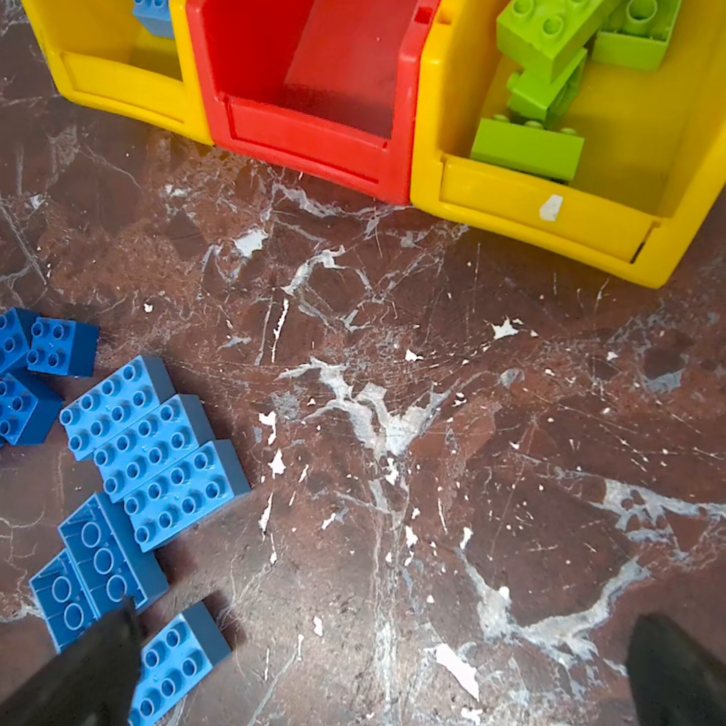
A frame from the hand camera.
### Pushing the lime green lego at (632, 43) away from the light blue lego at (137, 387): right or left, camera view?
right

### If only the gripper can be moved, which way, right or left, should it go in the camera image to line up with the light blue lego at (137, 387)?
left

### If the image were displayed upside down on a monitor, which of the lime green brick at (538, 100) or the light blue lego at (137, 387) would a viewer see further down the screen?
the lime green brick

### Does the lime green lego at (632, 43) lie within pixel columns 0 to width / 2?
no

